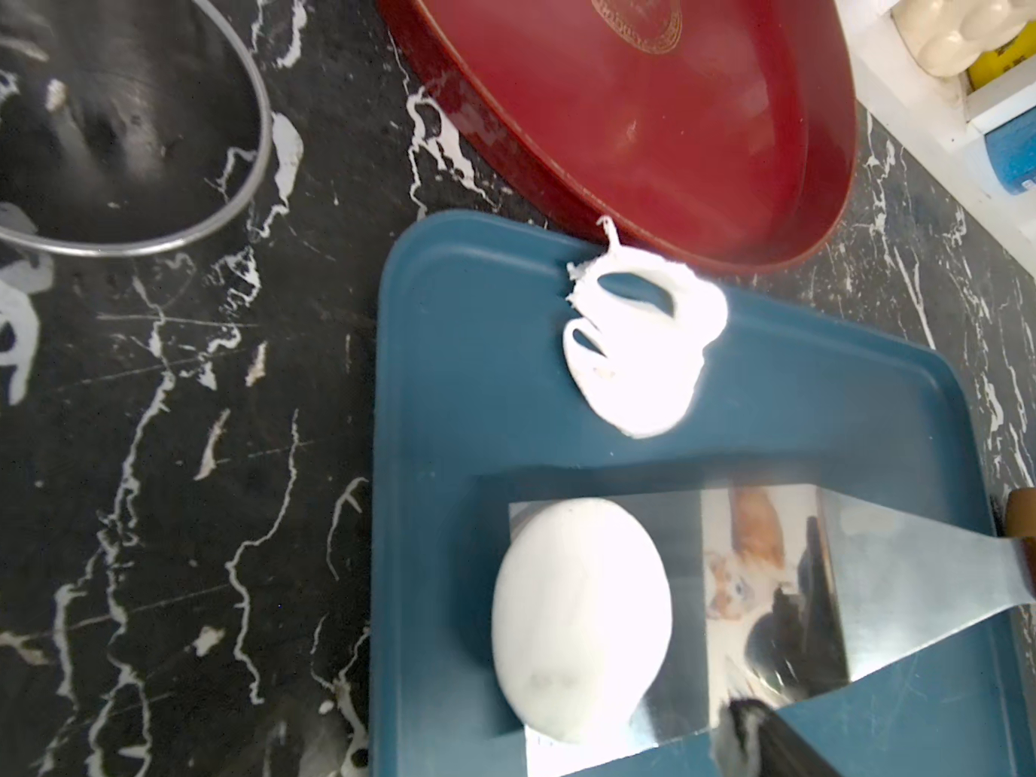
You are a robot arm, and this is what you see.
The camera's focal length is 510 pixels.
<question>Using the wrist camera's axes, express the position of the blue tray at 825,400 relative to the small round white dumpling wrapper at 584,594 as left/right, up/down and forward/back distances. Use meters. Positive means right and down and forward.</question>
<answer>0.146, -0.057, 0.137</answer>
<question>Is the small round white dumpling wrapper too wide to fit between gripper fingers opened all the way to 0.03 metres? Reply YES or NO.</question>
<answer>YES</answer>
